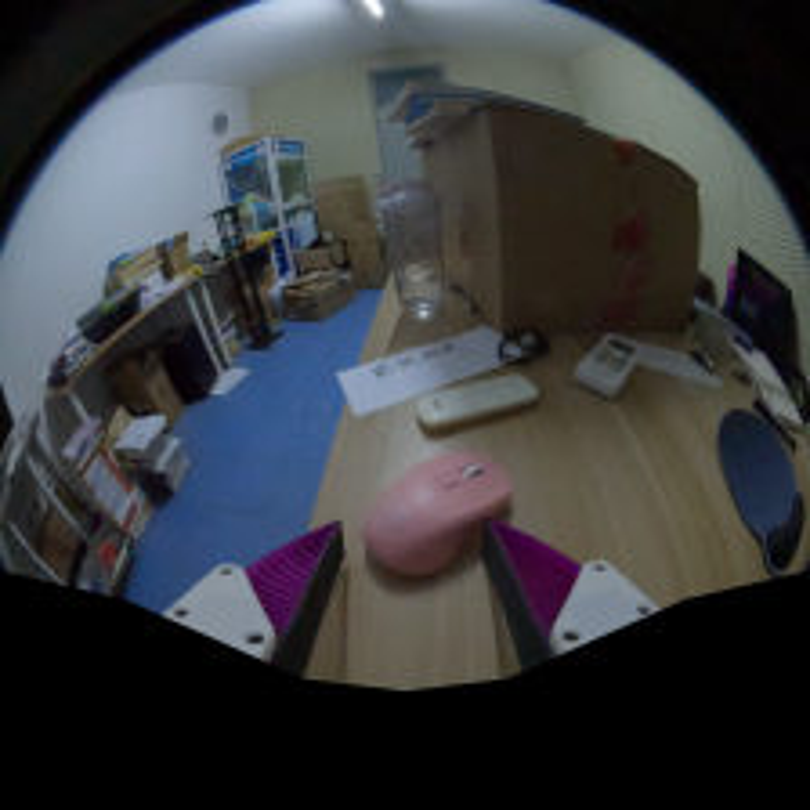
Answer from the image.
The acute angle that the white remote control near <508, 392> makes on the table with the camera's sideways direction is 13°.
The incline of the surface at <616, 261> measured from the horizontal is 89°.
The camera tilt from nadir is 51°.
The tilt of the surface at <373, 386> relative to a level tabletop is 1°.
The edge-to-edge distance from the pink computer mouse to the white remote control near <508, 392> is 0.054 m.
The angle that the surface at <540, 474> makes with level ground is 0°.
